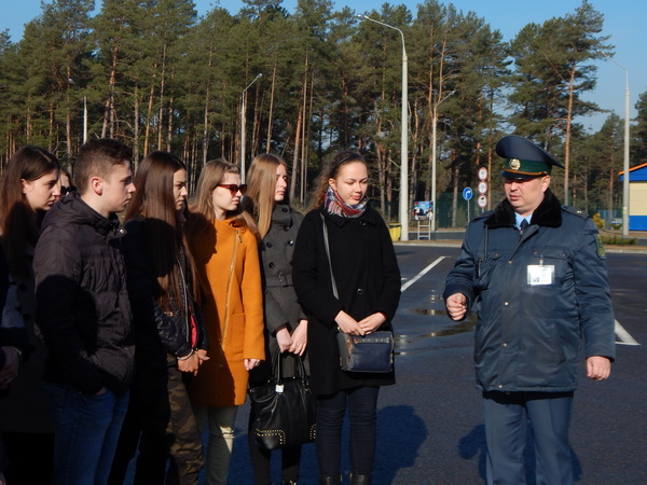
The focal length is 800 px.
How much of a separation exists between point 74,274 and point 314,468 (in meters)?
2.42

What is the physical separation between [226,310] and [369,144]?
244 ft

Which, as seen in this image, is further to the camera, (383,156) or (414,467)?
(383,156)

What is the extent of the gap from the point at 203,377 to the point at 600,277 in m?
2.10

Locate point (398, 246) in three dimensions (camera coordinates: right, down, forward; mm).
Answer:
(3170, 160, 33844)

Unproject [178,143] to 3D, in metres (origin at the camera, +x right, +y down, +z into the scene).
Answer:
(-13.64, -9.28, 75.25)

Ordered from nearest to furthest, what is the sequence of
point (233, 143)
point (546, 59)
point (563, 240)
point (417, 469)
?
point (563, 240)
point (417, 469)
point (546, 59)
point (233, 143)

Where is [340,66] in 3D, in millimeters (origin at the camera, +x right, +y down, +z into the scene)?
(1447, -15258, 69250)

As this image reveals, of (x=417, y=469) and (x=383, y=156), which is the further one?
(x=383, y=156)

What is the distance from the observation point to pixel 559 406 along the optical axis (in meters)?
3.82

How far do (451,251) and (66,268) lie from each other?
88.6 ft

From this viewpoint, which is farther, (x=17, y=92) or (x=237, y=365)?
(x=17, y=92)

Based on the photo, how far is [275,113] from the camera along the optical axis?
7031 cm

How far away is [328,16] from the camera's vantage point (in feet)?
213

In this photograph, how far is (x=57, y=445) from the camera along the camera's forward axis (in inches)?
130

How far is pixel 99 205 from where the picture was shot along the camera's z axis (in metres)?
3.47

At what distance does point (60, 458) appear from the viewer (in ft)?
10.8

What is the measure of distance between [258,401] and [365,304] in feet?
2.71

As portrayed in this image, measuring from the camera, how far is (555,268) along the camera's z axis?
12.5 ft

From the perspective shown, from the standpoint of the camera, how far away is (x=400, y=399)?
683 cm

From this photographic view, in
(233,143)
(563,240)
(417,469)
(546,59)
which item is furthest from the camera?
(233,143)

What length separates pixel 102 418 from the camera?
11.1ft

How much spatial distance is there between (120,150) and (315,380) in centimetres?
165
